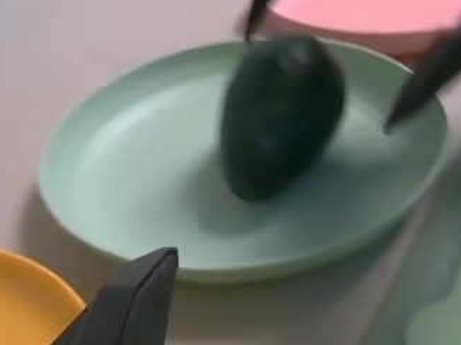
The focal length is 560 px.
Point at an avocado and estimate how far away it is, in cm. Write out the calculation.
Position in the image: (282, 119)
Opposite edges: (237, 196), (315, 40)
Apparent size = √((315 − 237)² + (196 − 40)²) = 174 px
Real size ≈ 7.6 cm
Distance from the camera = focal length × real size ÷ apparent size = 560 × 7.6 ÷ 174 = 24.5 cm
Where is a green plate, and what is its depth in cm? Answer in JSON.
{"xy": [91, 173], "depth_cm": 27.6}
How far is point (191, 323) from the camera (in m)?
0.225
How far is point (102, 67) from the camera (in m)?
0.382
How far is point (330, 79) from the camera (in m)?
0.239
